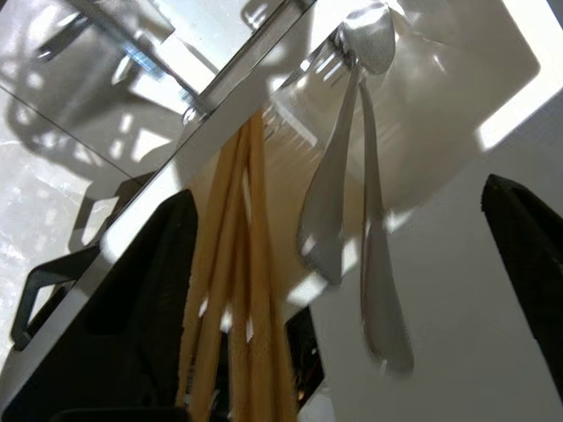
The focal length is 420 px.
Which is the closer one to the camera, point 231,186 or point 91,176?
point 231,186

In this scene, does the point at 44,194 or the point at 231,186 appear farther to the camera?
the point at 44,194

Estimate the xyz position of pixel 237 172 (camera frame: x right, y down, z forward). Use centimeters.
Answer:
(-2.0, -1.7, 18.9)

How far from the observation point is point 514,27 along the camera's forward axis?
13.3cm

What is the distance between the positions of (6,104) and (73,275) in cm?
32.9

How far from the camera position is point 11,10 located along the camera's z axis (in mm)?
635

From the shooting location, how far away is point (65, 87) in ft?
2.285

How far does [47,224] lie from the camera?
80.4 centimetres

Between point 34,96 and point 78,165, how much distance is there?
0.414ft

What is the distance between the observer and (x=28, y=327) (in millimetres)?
619

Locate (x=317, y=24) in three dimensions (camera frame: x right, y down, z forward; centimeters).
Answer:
(1.1, -5.7, 12.8)

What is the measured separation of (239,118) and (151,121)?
24.74 inches

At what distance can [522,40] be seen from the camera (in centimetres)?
13.4

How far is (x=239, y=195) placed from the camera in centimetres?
18.2

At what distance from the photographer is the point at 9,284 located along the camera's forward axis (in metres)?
0.858

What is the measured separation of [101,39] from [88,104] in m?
0.108

